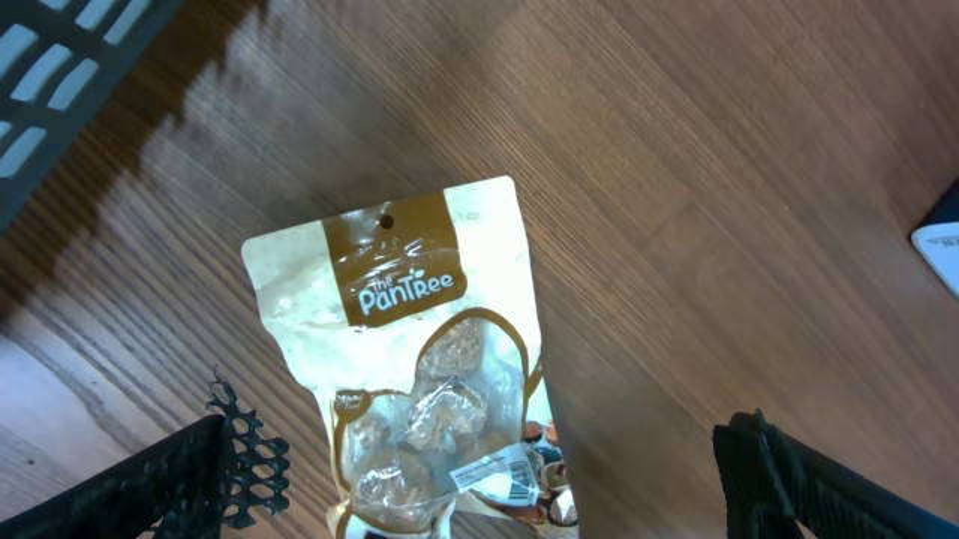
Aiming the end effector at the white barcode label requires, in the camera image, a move down.
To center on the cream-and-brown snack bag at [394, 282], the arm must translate left.
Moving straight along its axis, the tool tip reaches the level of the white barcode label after 12.2 centimetres.
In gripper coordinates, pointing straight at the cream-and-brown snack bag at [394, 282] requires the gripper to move down.
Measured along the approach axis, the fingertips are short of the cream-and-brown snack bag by 16.2 centimetres.
